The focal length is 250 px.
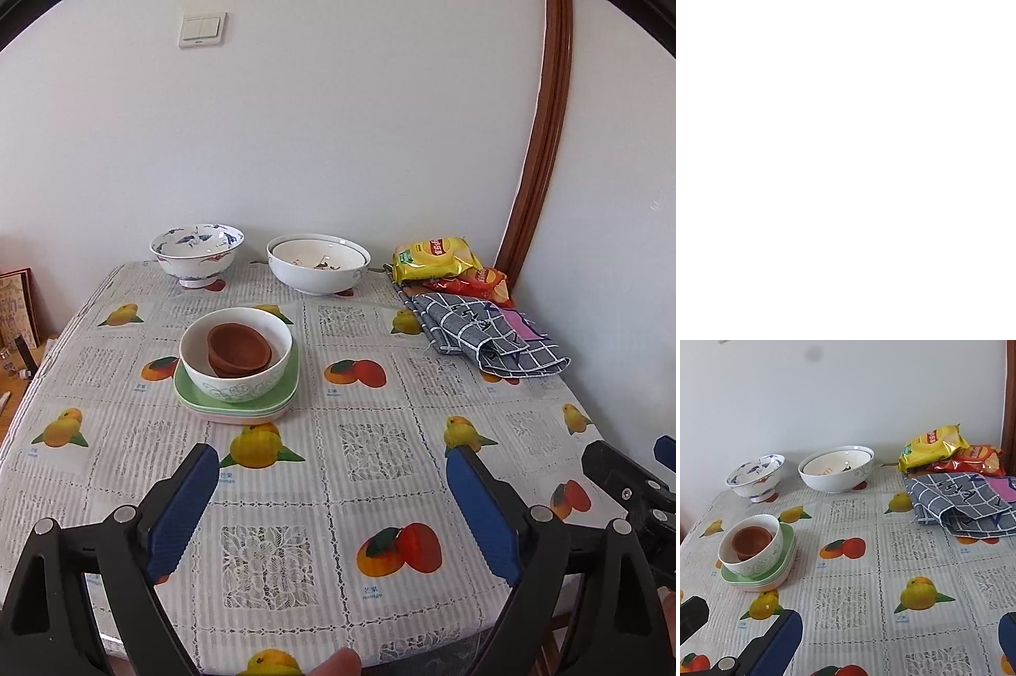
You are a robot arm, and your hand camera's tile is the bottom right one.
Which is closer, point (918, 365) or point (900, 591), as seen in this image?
point (900, 591)

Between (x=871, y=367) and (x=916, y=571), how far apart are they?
0.55 m

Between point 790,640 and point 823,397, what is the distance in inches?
26.43

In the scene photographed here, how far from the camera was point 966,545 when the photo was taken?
386 mm

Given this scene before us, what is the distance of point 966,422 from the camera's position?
660 mm

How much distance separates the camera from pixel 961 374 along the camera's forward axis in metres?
0.59

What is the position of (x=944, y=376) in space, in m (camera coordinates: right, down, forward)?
(0.250, -0.387, 0.597)

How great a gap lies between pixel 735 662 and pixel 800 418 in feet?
2.30

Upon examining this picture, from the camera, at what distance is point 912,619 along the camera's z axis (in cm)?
29.3

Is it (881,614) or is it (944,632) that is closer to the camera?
(944,632)

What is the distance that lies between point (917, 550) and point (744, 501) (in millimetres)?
520

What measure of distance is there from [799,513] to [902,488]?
0.809 ft

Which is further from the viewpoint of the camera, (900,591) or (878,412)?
(878,412)

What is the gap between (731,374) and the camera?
61.1 centimetres

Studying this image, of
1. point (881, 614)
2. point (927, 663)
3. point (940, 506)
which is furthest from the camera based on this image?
point (940, 506)

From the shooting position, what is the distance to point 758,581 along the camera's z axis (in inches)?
13.97

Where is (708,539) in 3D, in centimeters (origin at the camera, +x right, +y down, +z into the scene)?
(-36.2, 6.4, 55.6)

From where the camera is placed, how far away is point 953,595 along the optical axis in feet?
1.02

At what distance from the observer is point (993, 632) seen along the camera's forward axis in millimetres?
243

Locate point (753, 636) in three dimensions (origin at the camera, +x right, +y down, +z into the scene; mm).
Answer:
(-150, 180, 312)

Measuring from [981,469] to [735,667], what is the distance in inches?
23.37

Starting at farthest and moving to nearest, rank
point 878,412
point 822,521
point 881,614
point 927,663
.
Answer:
point 878,412 > point 822,521 > point 881,614 > point 927,663

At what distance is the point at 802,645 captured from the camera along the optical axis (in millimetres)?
290
